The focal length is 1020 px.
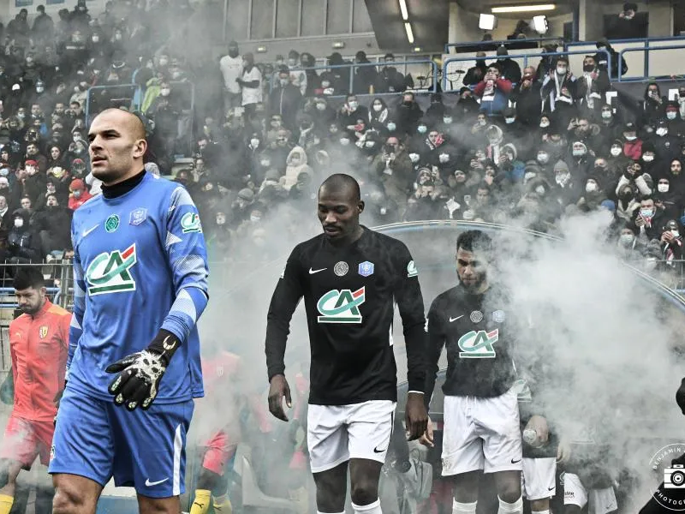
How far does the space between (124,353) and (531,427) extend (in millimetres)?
3228

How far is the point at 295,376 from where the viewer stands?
7.29 meters

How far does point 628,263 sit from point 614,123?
4785mm

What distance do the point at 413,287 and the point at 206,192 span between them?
6.54 m

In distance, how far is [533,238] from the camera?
6.92 meters

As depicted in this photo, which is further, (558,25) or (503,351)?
(558,25)

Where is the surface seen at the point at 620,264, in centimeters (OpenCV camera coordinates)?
(188, 5, 690)

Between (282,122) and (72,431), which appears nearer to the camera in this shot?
(72,431)

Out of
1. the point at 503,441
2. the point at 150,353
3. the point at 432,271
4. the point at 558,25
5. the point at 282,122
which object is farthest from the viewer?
the point at 558,25

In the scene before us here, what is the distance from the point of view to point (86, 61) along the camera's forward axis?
51.5 feet

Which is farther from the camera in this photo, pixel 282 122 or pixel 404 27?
pixel 404 27

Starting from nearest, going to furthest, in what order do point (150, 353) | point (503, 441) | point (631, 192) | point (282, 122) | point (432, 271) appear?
1. point (150, 353)
2. point (503, 441)
3. point (432, 271)
4. point (631, 192)
5. point (282, 122)

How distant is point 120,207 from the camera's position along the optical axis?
373 cm

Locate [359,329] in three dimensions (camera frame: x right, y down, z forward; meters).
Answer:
(0.08, 0.35, 4.87)

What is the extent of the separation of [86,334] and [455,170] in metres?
7.51

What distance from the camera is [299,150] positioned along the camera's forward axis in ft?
37.7

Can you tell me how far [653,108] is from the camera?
38.4 ft

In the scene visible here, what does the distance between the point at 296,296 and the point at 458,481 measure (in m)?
1.63

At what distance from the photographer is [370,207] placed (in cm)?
977

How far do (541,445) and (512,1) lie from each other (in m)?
14.1

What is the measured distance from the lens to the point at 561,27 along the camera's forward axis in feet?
61.4

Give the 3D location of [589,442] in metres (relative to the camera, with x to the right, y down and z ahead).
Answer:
(1.57, 1.18, 6.48)

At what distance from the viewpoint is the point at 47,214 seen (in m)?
11.7
